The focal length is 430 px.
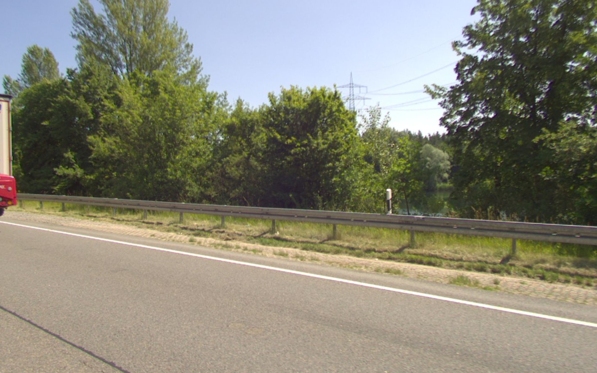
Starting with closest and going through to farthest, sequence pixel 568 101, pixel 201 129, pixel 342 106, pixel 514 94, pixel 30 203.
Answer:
pixel 30 203
pixel 568 101
pixel 514 94
pixel 342 106
pixel 201 129

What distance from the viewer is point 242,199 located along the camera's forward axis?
1890 cm

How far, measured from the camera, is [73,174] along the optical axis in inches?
1062

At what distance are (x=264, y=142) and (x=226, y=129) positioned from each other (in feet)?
7.30

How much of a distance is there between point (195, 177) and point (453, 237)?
12.8 meters

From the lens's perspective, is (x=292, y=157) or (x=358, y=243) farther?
(x=292, y=157)

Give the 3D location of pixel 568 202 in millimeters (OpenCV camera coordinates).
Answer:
(6985, 390, 12224)

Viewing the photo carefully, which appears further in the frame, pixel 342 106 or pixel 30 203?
pixel 342 106

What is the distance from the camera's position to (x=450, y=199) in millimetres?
13830

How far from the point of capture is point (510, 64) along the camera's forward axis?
1494 centimetres

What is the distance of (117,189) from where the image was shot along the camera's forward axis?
75.6ft

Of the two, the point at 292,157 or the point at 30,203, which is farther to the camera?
the point at 292,157

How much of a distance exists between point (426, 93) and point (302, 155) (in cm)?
520

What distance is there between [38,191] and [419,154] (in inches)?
460

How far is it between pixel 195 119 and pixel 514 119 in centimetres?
1341

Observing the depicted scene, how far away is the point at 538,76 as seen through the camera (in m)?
15.2

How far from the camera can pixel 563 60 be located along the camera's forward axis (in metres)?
14.4

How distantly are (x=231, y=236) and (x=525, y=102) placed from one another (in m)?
11.3

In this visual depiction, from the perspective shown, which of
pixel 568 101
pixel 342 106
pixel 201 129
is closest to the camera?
pixel 568 101

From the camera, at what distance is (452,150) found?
17.0 m

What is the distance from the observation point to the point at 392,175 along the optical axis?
48.5 ft

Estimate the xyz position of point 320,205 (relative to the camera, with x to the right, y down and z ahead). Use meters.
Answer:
(0.82, 0.72, 16.98)

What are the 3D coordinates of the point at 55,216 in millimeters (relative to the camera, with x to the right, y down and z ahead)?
(-10042, 1232, 17053)
